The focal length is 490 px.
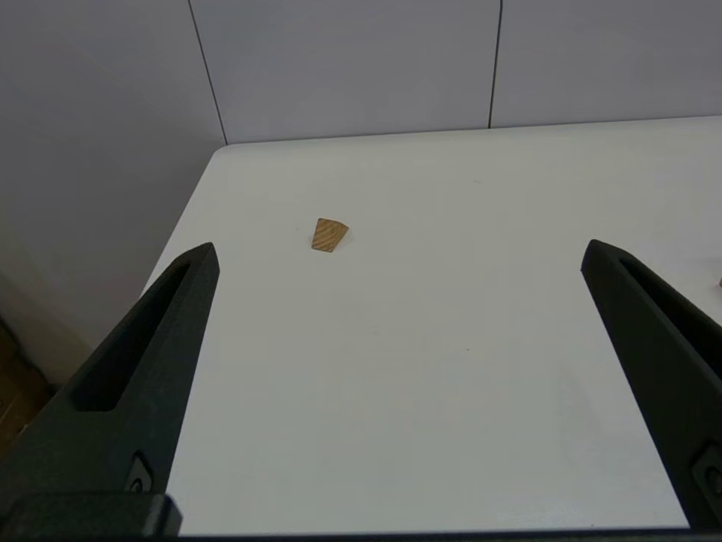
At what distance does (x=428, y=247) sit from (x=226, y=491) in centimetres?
30.4

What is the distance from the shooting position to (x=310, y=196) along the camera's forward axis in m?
0.612

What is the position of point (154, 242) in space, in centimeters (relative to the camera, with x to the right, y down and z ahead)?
(-37.5, -5.3, 89.0)

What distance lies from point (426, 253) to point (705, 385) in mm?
434

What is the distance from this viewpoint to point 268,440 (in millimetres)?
356

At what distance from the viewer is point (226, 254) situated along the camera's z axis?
0.533m

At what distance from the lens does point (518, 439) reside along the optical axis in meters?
0.341

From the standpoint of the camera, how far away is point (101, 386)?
8.2 cm

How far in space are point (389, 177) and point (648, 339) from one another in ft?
1.834

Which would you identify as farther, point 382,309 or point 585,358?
point 382,309

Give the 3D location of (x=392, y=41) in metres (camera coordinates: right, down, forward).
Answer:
(0.042, -0.305, 0.648)

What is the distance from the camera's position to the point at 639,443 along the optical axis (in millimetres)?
331

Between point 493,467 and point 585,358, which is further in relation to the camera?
point 585,358

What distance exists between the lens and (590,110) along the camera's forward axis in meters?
0.703

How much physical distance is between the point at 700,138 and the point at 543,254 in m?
0.365

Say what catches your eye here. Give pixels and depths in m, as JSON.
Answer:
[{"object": "triangular block", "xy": [329, 233], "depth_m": 0.523}]

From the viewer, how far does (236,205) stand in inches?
23.85

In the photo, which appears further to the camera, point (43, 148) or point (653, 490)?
point (43, 148)
